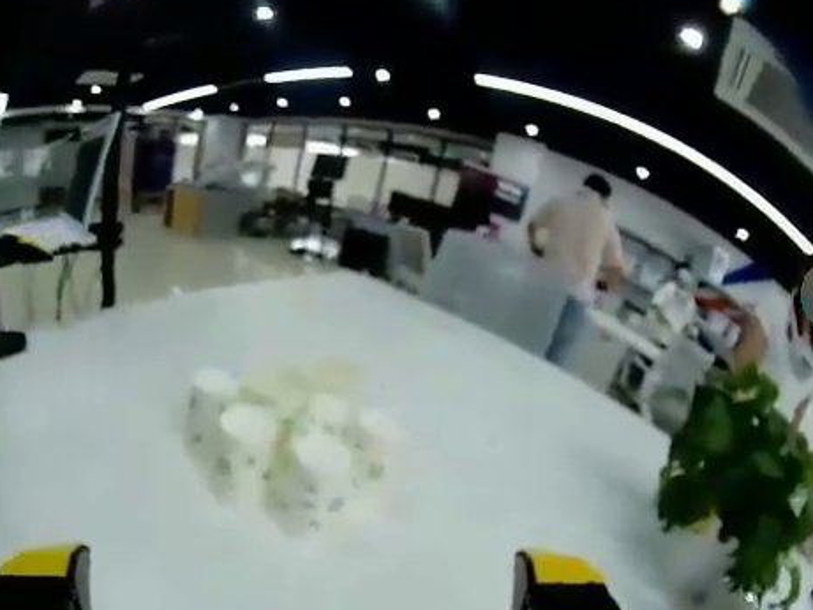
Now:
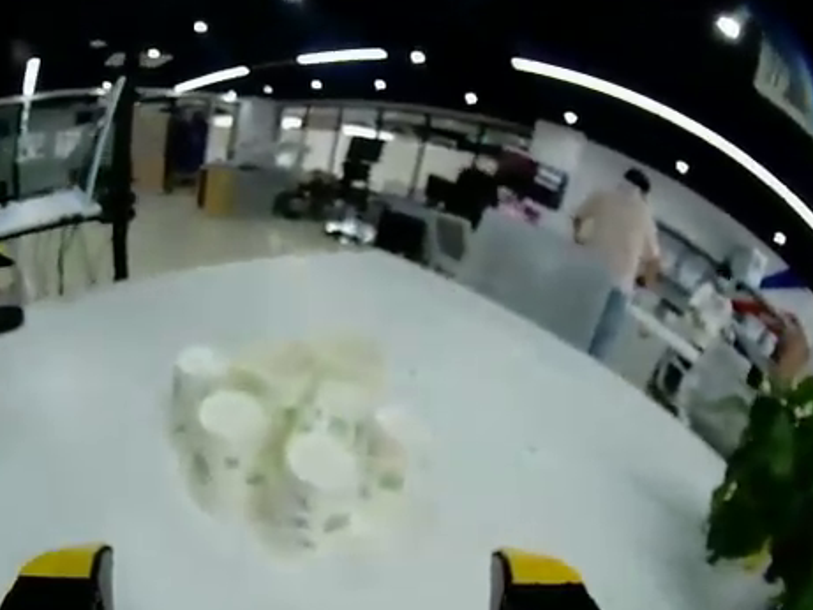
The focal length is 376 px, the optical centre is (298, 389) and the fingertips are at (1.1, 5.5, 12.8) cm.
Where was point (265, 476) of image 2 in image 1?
[273, 474]
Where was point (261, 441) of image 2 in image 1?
[273, 443]
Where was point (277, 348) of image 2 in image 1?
[271, 367]
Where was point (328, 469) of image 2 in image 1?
[333, 459]
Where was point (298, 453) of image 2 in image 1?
[306, 450]
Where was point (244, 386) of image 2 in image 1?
[254, 401]
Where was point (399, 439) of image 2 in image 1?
[381, 438]
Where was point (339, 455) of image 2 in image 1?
[337, 451]
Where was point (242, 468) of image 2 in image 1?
[258, 465]
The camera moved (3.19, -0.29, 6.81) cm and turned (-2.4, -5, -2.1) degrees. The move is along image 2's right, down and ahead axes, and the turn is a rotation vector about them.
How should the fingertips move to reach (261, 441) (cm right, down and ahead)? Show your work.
Same point in image 1: (273, 443)
Lens distortion: small
Corrected for the turn = (273, 443) rotated by (2.4, 5, 2.1) degrees = (304, 427)
Parallax in x = 304 - 261 = 43 px
Pixels from centre = 304 - 298 = 6 px
Depth = (focal length × move right - pixels from centre × move ahead) / parallax = (376 × 3.19 - 6 × 6.81) / 43 = (1199.44 - 40.86) / 43 = 1158.58 / 43 = 26.9 cm
Right of the camera = (x - centre x) × depth / focal length = (261 - 298) × 26.9 / 376 = -2.6 cm
Down from the camera = (y - centre y) × depth / focal length = (441 - 389) × 26.9 / 376 = 3.7 cm
From the fingertips = (right, down, depth) - fingertips = (-2.6, 3.7, 26.9) - (1.1, 5.5, 12.8) = (-3.7, -1.8, 14.1) cm
If I closed now, would that point be between the fingertips? no
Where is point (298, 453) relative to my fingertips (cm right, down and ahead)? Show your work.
Same point in image 1: (306, 450)
Lens distortion: small
Corrected for the turn = (306, 450) rotated by (2.4, 5, 2.1) degrees = (337, 435)
Parallax in x = 337 - 298 = 39 px
Pixels from centre = 337 - 298 = 39 px
Depth = (focal length × move right - pixels from centre × move ahead) / parallax = (376 × 3.19 - 39 × 6.81) / 39 = (1199.44 - 265.59) / 39 = 933.85 / 39 = 23.9 cm
Right of the camera = (x - centre x) × depth / focal length = (298 - 298) × 23.9 / 376 = 0.0 cm
Down from the camera = (y - centre y) × depth / focal length = (453 - 389) × 23.9 / 376 = 4.1 cm
From the fingertips = (right, down, depth) - fingertips = (0.0, 4.1, 23.9) - (1.1, 5.5, 12.8) = (-1.1, -1.4, 11.1) cm
If I closed now, would that point be between the fingertips? no
